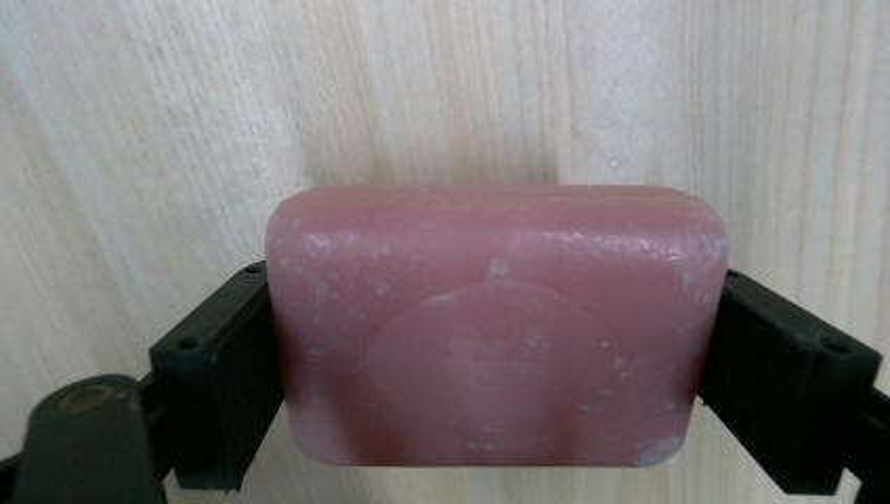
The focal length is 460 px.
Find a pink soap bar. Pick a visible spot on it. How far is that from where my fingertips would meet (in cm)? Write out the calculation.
Where the fingertips would meet: at (480, 278), depth ≈ 11.2 cm
Pink soap bar: at (496, 309), depth ≈ 6.8 cm
Forward = object depth - fingertip depth = 6.8 - 11.2 = -4.4 cm
Right of the fingertips ≈ -0.1 cm
Down from the fingertips ≈ 0.2 cm
Straight-line distance = √(forward² + right² + down²) = √((-4.4)² + (-0.1)² + 0.2²) = 4.4 cm
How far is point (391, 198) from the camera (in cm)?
7.1
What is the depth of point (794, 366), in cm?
6.2
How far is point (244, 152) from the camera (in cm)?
11.5
